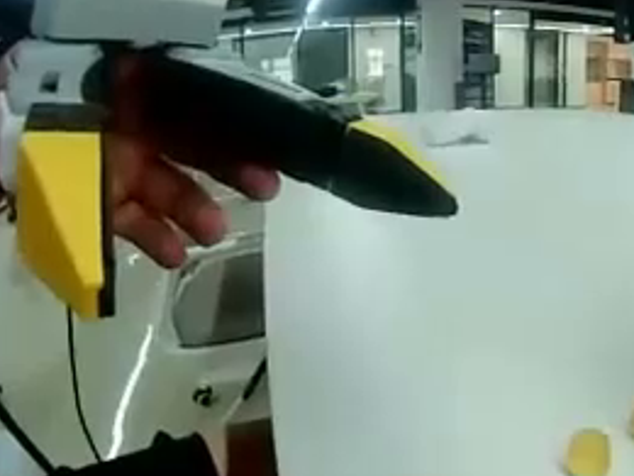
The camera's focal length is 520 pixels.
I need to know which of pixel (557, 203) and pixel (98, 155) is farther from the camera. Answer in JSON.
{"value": "pixel (557, 203)"}
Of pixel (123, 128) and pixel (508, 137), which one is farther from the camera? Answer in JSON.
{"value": "pixel (508, 137)"}
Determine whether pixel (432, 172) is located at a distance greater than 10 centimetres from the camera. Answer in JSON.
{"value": true}
